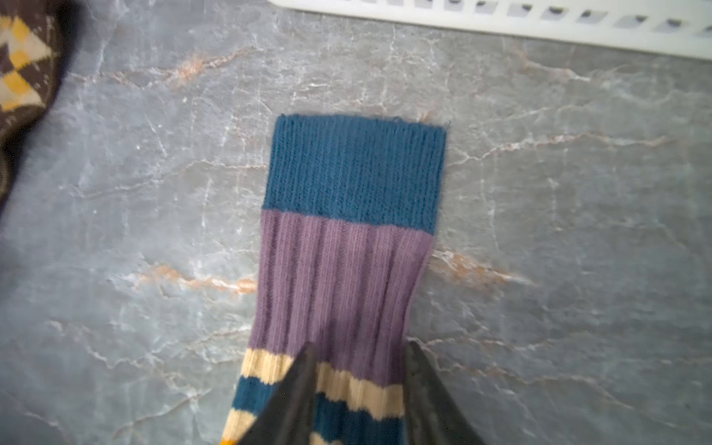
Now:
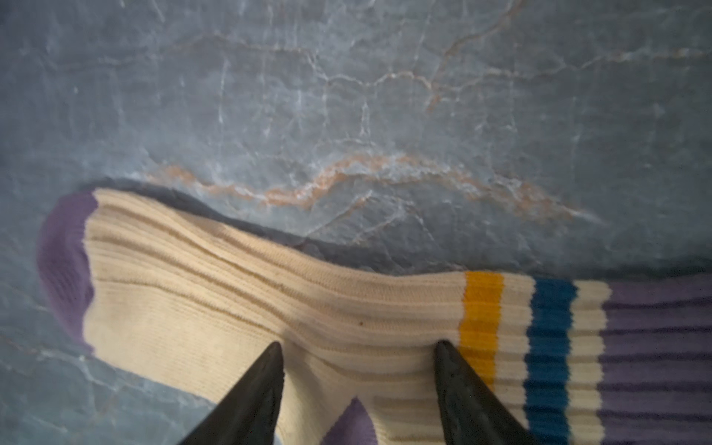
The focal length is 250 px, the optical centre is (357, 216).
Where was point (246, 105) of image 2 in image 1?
[223, 211]
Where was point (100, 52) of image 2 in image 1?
[117, 182]
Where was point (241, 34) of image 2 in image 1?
[221, 159]
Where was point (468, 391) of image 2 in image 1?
on the gripper
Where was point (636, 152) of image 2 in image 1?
[545, 219]
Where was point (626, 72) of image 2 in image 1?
[519, 157]
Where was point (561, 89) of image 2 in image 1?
[470, 175]
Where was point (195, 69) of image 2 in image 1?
[186, 188]
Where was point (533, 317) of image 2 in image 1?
moved
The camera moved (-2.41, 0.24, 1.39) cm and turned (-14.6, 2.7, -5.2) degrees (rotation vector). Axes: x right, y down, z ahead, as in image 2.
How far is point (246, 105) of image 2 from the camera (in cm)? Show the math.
Same point in image 1: (223, 211)
Lens distortion: small, but non-square pixels can throw off triangulation
Depth by eye ≈ 9.6 cm
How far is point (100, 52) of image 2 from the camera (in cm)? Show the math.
Same point in image 1: (117, 182)
Lens distortion: small, but non-square pixels can throw off triangulation
Depth by eye ≈ 10.1 cm
